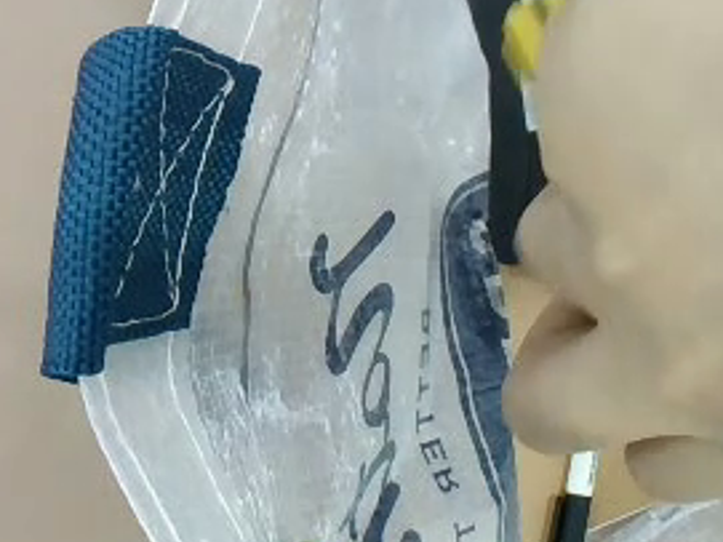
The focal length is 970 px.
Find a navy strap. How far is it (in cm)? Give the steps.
Location: (137, 196)
Edge pixels: (94, 373), (178, 37)
Size in the image = √((178 − 94)² + (373 − 37)²) = 346 px
Actual size ≈ 3.9 cm
Distance from the camera = focal length × actual size / size in the image = 970 × 3.9 / 346 = 10.9 cm
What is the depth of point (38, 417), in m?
0.364
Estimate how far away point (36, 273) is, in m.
0.361
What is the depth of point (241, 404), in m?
0.143
